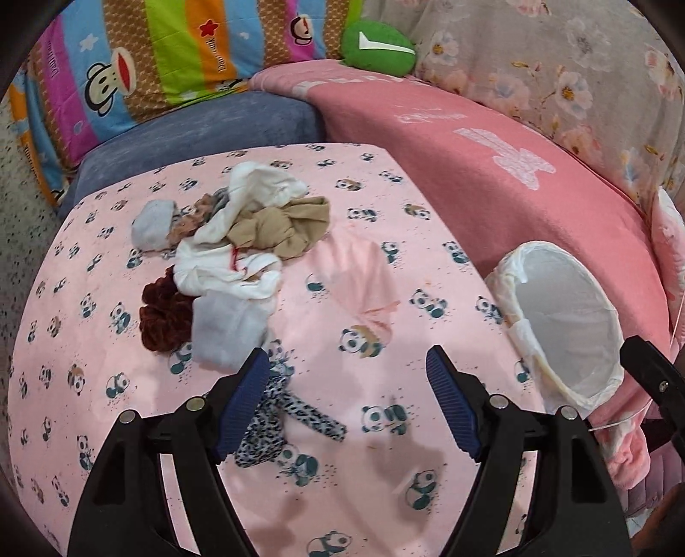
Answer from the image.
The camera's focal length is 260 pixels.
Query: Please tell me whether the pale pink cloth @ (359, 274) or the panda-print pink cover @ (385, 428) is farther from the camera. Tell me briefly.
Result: The pale pink cloth is deeper.
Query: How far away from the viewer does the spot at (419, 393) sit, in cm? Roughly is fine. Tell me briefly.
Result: Roughly 19 centimeters.
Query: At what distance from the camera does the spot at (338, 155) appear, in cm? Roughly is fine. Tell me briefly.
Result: The spot at (338, 155) sits about 40 centimeters away.
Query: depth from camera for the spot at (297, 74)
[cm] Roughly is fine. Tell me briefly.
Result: 70 centimeters, roughly.
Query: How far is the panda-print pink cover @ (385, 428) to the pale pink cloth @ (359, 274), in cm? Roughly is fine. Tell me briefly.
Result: approx 14 centimeters
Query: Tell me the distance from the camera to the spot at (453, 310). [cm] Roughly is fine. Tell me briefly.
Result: Its depth is about 24 centimeters.
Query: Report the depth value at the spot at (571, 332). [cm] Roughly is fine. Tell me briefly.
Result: Close to 32 centimeters.
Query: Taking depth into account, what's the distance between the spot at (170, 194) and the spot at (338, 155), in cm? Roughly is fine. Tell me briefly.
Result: The distance is about 28 centimeters.
